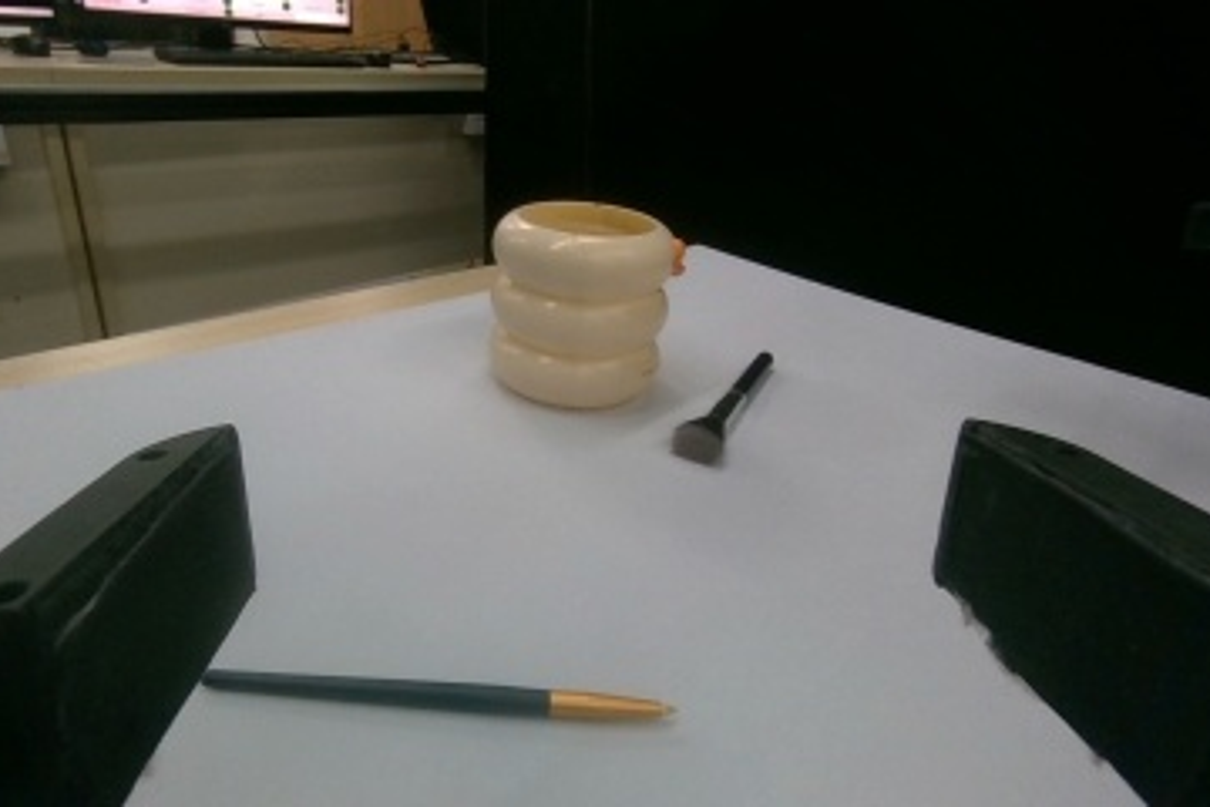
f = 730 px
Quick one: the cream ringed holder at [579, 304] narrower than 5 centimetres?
No
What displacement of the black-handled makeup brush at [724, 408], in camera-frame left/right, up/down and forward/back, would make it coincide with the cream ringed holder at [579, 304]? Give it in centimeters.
8.1 to the left, 5.5 up, 2.0 back
